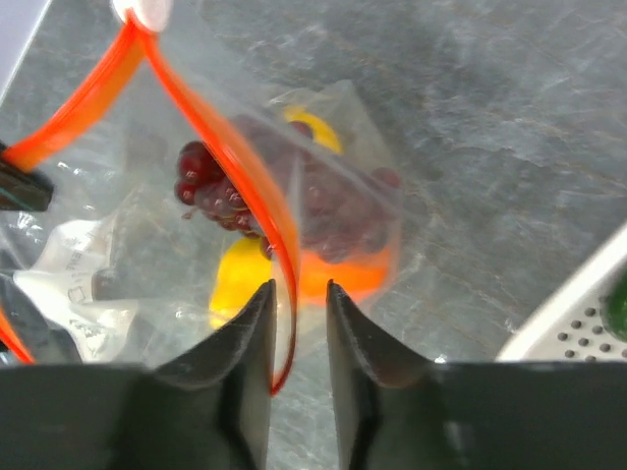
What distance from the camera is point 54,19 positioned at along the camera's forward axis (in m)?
0.465

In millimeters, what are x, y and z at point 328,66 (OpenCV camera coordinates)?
(12, -142, 335)

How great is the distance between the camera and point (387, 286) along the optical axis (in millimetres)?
322

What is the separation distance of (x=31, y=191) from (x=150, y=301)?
0.269 metres

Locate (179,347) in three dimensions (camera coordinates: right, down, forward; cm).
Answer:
(-13.8, 11.6, 40.6)

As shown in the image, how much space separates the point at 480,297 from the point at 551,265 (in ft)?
0.170

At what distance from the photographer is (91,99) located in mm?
138

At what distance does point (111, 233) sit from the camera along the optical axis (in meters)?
0.438

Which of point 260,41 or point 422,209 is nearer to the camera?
point 422,209

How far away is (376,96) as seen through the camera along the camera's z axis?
0.320 metres

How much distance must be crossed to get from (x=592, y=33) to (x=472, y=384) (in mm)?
321

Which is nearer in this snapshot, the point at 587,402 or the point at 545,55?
the point at 587,402

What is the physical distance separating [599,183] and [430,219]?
111mm

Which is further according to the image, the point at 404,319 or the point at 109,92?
the point at 404,319

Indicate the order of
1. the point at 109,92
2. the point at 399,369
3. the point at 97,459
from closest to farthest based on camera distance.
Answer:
the point at 97,459, the point at 399,369, the point at 109,92

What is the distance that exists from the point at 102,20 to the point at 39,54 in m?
0.111

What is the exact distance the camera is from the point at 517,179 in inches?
11.15

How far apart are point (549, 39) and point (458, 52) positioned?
2.29 inches

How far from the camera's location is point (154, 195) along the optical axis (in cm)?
41.3

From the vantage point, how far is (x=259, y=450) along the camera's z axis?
95 millimetres

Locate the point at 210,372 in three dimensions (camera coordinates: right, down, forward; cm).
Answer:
(-1.8, 2.5, 7.0)

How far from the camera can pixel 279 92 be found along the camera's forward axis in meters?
0.353

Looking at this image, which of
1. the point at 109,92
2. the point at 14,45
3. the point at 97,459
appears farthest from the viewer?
the point at 14,45
